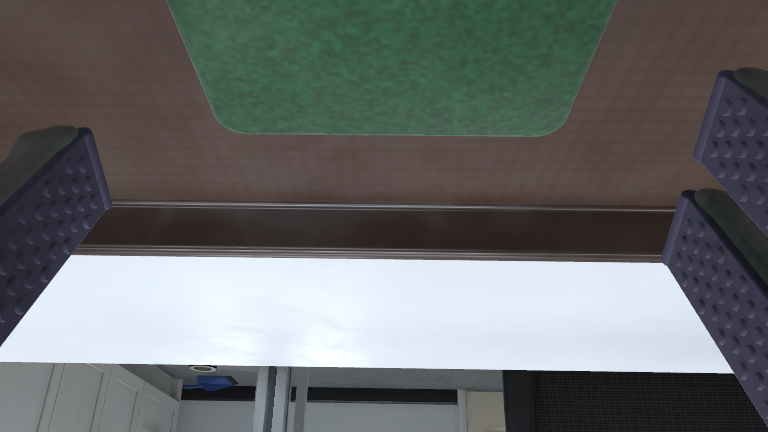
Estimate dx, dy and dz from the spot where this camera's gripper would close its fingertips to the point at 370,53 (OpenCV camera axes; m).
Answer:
(-0.005, -0.028, 0.014)

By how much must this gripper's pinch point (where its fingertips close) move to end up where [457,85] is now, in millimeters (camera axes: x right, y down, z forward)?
(16, -22, 24)

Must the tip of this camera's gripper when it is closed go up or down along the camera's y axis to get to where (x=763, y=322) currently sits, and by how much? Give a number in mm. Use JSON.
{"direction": "down", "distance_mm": 27}

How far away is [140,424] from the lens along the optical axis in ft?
11.22

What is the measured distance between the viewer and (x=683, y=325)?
438mm

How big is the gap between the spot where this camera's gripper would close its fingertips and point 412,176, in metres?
0.13

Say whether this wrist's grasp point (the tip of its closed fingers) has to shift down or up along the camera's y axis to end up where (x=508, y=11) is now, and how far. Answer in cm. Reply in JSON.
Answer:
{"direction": "up", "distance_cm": 3.3}

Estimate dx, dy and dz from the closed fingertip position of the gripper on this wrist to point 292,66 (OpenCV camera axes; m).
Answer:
(-0.024, -0.026, 0.018)

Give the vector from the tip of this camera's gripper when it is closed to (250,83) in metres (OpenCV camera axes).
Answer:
(-0.035, -0.023, 0.024)

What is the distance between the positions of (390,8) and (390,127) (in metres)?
0.04

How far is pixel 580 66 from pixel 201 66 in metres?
0.09

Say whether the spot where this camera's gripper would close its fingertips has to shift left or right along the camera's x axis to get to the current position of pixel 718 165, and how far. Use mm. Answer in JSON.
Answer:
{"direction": "right", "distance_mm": 60}

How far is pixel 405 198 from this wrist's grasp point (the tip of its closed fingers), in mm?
143

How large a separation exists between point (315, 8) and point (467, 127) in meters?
0.06

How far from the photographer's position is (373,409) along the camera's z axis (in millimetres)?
4221

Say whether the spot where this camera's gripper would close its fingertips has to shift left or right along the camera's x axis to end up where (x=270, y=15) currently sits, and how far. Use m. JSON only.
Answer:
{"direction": "left", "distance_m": 0.026}

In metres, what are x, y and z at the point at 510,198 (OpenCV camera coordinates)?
(0.055, -0.008, 0.271)

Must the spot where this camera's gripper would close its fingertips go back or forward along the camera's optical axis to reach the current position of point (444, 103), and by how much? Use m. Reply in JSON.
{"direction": "forward", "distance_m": 0.030}

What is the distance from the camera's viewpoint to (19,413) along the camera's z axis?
2319 mm

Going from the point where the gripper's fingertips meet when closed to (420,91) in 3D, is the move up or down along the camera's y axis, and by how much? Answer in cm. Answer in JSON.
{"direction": "up", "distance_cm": 2.1}
